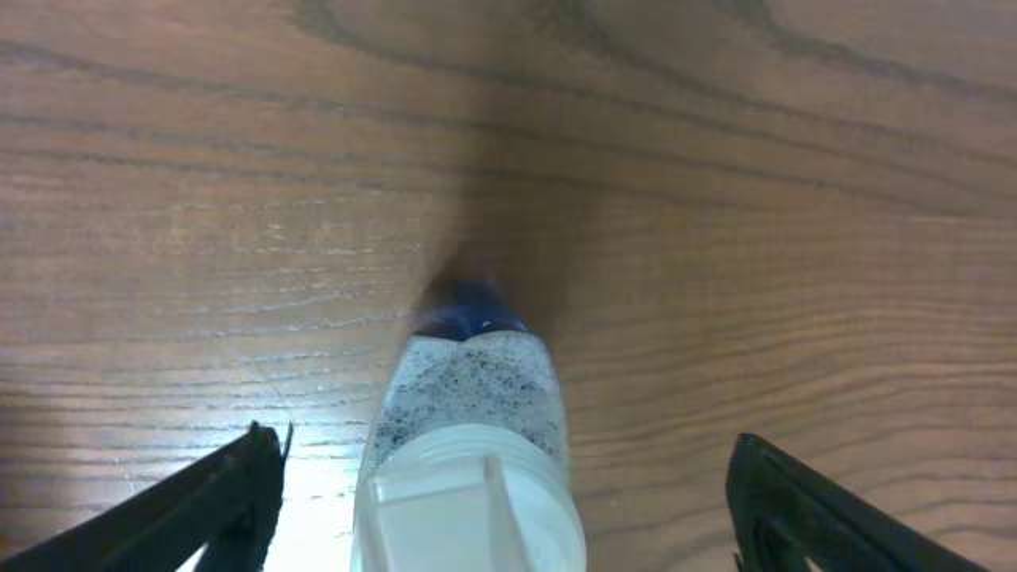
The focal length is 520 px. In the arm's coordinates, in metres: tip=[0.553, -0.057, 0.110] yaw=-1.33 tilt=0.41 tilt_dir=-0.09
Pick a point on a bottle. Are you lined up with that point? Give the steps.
Bottle: pixel (464, 509)
Spot straight below the gripper: (502, 472)
Error right in the picture ≈ -0.008 m
Error up in the picture ≈ -0.002 m
Picture right, in the arm's axes = (cos(yaw), sin(yaw)) = (cos(-1.33), sin(-1.33)) = (0.238, -0.971)
Picture up, in the arm's axes = (-sin(yaw), cos(yaw)) = (0.971, 0.238)
Move = error right × picture right + error up × picture up = -0.008 × (0.238, -0.971) + (-0.002) × (0.971, 0.238) = (-0.004, 0.007) m
New position = tip + move = (0.553, -0.057) + (-0.004, 0.007) = (0.549, -0.050) m
Distance to move = √((-0.004)² + 0.007²) = 0.008 m
Lined up (within 0.02 m)? 0.008 < 0.02, so yes
